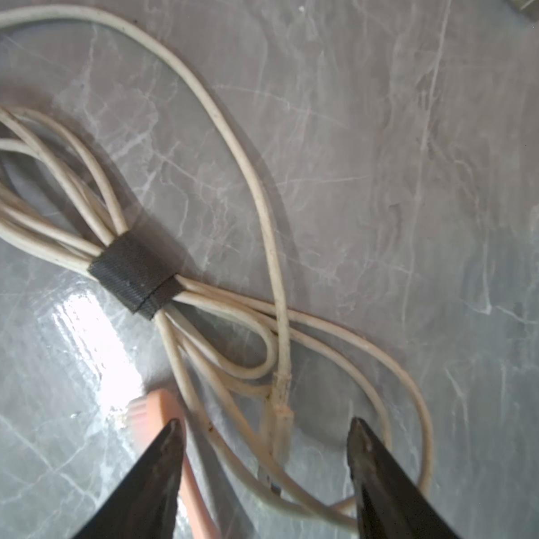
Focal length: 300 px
the grey strap L-R distance from jaws: 4.5 cm left
Aim at the grey strap image vertical direction: up
the grey strap depth along approach from fingertips: 2.6 cm
